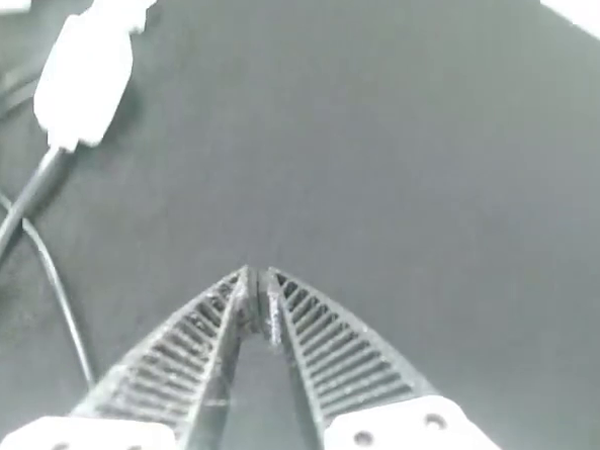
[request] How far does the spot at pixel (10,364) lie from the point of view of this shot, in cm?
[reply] Maybe 17.9 cm.
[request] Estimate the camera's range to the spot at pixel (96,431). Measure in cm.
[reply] Depth: 7.3 cm.
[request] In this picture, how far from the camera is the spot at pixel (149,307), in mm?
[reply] Roughly 204 mm from the viewpoint.
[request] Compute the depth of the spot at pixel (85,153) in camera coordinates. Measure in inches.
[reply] The spot at pixel (85,153) sits about 8.6 in away.
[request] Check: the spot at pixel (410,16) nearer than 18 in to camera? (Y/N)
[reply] Y
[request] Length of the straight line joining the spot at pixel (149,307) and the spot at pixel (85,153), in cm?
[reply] It's about 8.2 cm.
